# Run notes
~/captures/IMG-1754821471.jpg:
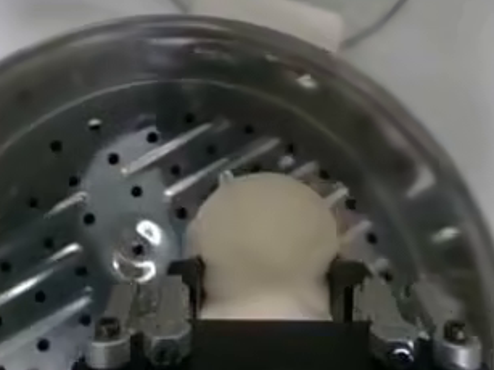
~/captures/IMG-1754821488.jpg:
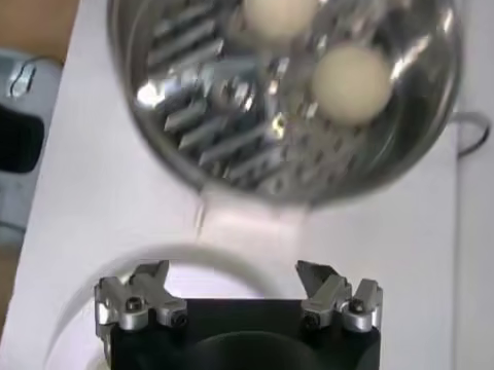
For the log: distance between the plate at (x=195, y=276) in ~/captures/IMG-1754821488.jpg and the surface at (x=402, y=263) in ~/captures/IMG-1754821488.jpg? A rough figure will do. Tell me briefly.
Straight line: 0.29 meters.
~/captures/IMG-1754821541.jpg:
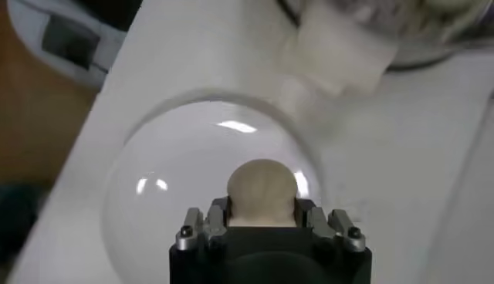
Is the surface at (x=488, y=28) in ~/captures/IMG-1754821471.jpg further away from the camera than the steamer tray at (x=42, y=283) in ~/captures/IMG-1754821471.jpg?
yes
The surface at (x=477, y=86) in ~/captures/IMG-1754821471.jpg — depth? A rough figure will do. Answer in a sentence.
It's 0.49 meters away.
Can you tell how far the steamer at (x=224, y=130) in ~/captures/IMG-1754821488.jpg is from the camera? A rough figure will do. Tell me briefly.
0.33 meters from the camera.
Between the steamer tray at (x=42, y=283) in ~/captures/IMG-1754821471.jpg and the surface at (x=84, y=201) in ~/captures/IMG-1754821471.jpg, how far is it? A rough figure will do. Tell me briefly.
Straight line: 0.05 meters.
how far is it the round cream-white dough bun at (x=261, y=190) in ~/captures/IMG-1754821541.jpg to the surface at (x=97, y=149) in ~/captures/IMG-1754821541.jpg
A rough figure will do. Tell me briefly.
About 0.28 meters.
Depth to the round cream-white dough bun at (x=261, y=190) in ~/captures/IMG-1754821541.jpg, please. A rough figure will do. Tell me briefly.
0.22 meters or so.
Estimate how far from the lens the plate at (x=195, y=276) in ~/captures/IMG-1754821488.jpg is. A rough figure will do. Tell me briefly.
Depth: 0.42 meters.
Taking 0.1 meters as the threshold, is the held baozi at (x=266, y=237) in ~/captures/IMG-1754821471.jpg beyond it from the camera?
yes
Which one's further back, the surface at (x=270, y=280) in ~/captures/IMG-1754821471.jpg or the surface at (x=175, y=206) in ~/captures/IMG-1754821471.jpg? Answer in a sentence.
The surface at (x=175, y=206) in ~/captures/IMG-1754821471.jpg lies farther out.
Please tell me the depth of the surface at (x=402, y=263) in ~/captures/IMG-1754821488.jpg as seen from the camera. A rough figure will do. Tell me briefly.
Depth: 0.49 meters.
